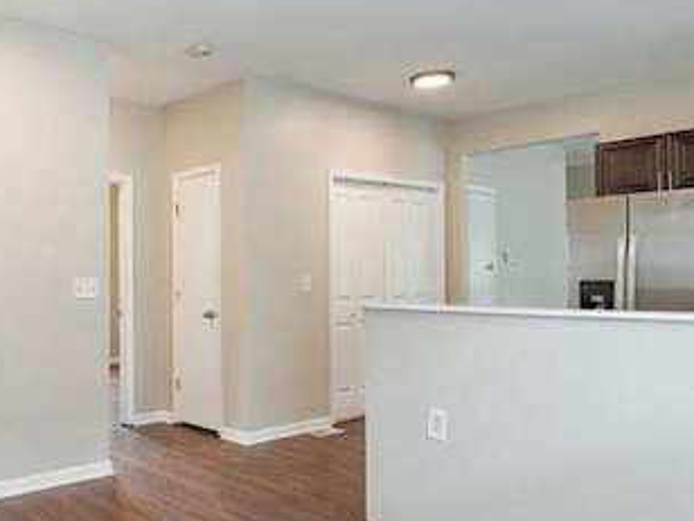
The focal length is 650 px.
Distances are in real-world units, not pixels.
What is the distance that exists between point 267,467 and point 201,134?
8.79ft

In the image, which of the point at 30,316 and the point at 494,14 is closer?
the point at 30,316

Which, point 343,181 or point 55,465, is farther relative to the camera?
point 343,181

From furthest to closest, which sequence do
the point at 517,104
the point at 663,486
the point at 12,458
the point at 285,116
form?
the point at 517,104 → the point at 285,116 → the point at 12,458 → the point at 663,486

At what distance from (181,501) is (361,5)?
295 cm

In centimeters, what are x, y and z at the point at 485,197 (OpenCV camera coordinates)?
(137, -64, 741)

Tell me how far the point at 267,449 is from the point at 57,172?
243cm

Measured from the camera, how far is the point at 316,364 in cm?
534

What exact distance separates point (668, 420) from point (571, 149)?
654 cm

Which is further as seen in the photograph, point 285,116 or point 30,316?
point 285,116

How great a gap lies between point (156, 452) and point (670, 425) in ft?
10.7

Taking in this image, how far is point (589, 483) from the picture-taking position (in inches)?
98.6

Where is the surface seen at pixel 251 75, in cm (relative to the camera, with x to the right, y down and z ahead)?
(-74, -137, 489)

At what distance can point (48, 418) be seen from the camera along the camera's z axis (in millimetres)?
3545

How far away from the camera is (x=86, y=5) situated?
3.42 m

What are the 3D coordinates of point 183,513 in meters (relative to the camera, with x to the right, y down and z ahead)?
(-0.87, 1.35, 3.28)

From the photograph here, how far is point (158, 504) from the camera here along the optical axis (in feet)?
11.1

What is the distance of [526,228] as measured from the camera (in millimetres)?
8020

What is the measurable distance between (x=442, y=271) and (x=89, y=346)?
12.7ft

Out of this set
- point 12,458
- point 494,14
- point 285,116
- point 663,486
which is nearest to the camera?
point 663,486

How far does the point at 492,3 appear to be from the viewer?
396 cm

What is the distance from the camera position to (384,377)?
10.1 feet

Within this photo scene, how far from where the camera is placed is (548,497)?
8.51 feet
